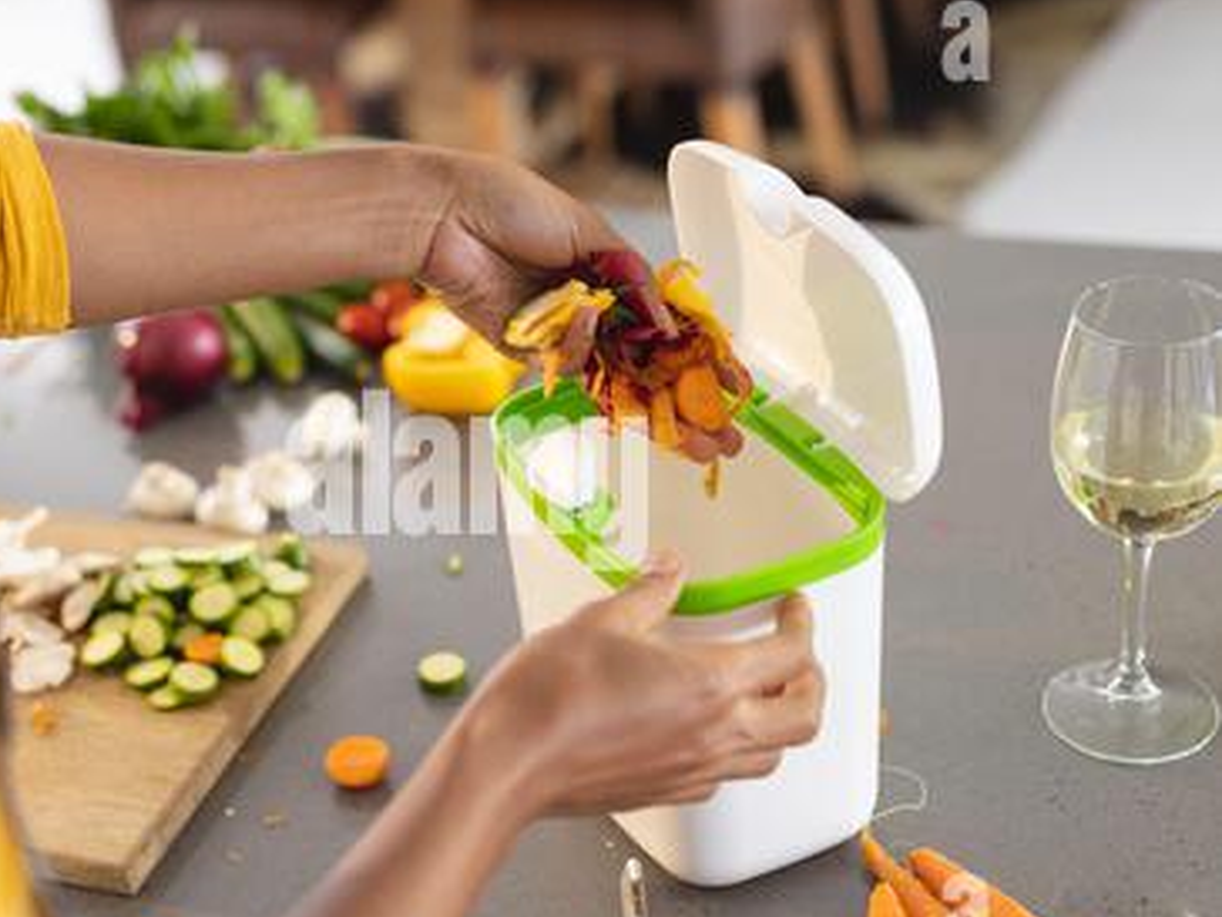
I need the length of the white compost bin at (x=763, y=505). Use feet. Answer: It's 1.0 feet long.
Set the gripper width for the red onion at (x=169, y=364): how wide is it, in feet? Answer: Looks like 0.3 feet.
camera to the white compost bin at (x=763, y=505) distance pls
Use feet. Answer: Around 4.7 feet.
I'd like to know the width of the yellow bell pepper at (x=448, y=364). Use feet. Answer: Roughly 0.2 feet.
Which has more distance from the camera: the open white bin lid at (x=814, y=310) or the red onion at (x=169, y=364)? Answer: That's the red onion.
